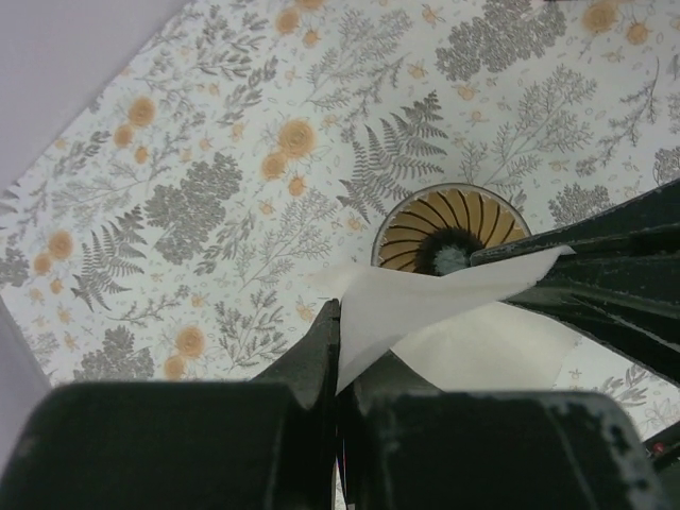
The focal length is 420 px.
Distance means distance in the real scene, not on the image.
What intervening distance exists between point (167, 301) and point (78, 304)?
14.1 cm

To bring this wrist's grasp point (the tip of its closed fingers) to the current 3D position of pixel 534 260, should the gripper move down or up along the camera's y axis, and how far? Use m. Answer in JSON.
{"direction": "up", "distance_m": 0.018}

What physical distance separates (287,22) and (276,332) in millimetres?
365

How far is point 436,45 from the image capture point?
1.464ft

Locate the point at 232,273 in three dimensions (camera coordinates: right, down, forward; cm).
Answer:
(-13.8, 2.1, 50.2)

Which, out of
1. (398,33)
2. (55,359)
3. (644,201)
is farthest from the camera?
(55,359)

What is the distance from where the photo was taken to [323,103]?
47.7 cm

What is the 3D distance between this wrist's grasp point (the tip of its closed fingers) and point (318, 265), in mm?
328

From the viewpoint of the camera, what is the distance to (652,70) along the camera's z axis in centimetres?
39.6

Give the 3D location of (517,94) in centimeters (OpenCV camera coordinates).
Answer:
(17.7, -16.7, 42.6)

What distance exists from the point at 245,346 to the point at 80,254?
0.892 feet

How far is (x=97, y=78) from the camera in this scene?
54.0 centimetres

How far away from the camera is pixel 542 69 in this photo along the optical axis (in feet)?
1.378

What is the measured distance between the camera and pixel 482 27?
43.5 centimetres

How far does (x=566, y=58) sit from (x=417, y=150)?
172 millimetres

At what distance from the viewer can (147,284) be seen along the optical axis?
0.531m

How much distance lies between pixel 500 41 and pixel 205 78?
34.7 cm

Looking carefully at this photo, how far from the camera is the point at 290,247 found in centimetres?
48.4

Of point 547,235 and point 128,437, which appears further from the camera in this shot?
point 547,235

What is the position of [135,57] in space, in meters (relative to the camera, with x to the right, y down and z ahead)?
(-0.277, -0.260, 0.541)

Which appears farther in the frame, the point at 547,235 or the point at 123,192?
the point at 123,192

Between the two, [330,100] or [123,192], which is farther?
[123,192]

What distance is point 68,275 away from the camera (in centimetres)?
56.2

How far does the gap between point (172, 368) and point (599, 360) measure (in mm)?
482

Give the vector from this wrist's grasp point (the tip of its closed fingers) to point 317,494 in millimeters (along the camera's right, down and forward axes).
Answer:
(-3, 18, -84)

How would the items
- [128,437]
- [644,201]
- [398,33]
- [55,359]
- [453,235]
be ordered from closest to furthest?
[128,437] < [644,201] < [453,235] < [398,33] < [55,359]

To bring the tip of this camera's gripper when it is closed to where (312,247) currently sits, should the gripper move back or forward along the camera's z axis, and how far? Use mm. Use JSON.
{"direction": "forward", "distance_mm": 328}
